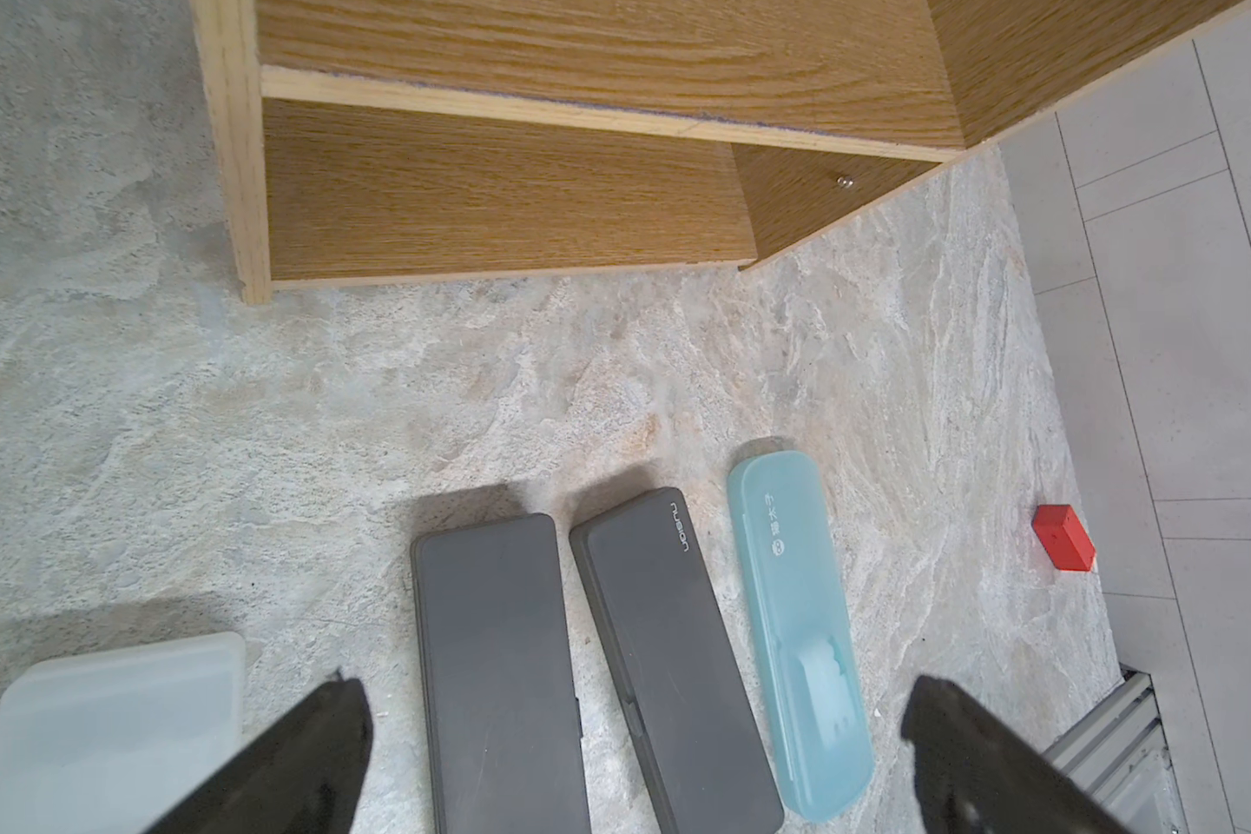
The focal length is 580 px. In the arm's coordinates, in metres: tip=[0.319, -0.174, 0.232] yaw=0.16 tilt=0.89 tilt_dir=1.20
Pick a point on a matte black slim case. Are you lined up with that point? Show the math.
Matte black slim case: pixel (643, 572)
Going straight down, the gripper lands at: (404, 585)
Offset right in the image ~ 0.118 m
Offset up in the image ~ 0.002 m
Image right, in the arm's axes = (cos(yaw), sin(yaw)) = (cos(0.16), sin(0.16)) = (0.987, 0.159)
Image up, in the arm's axes = (-sin(yaw), cos(yaw)) = (-0.159, 0.987)
Move = offset right * image right + offset up * image up = 0.118 * (0.987, 0.159) + 0.002 * (-0.159, 0.987) = (0.116, 0.021) m
Goal = tip + move = (0.319, -0.174) + (0.116, 0.021) = (0.435, -0.153) m
Distance to move = sqrt(0.116**2 + 0.021**2) = 0.118 m
Lined up (within 0.02 m)? 0.118 >= 0.02, so no
